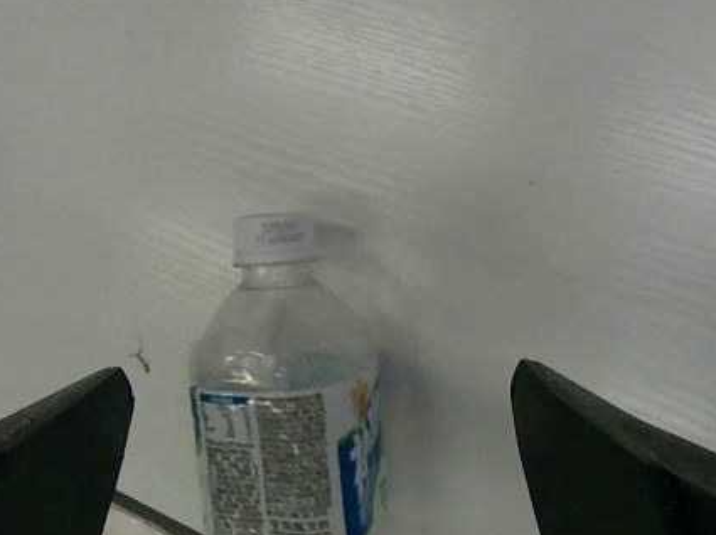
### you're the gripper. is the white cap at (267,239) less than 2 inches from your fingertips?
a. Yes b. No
b

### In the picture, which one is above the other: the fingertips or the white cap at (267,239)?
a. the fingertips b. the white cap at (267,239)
b

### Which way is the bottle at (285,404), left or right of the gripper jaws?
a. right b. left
b

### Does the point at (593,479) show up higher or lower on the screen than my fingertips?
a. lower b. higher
a

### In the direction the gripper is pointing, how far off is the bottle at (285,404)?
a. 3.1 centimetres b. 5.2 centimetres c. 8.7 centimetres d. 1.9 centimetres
a

